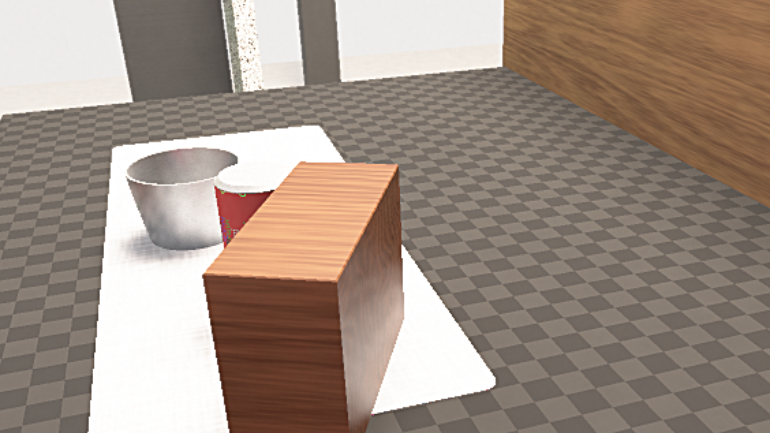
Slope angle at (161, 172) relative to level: 82°
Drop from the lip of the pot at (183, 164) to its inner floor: 7.1cm
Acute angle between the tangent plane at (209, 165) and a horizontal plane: 82°
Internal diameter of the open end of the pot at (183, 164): 10.9cm
